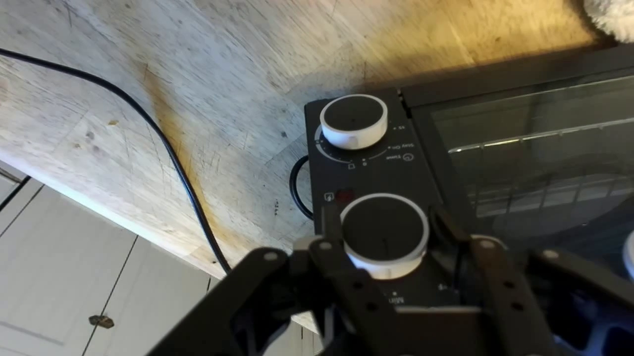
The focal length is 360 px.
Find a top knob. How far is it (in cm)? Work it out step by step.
Position in the image: (353, 116)
Endpoints: (320, 122), (387, 122)
Size in the image = 387 - 320 = 67 px
Actual size ≈ 3.9 cm
Distance = focal length · actual size / size in the image = 360 · 3.9 / 67 = 21.0 cm
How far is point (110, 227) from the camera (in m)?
1.416
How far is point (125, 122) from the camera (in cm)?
30.5
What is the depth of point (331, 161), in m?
0.211
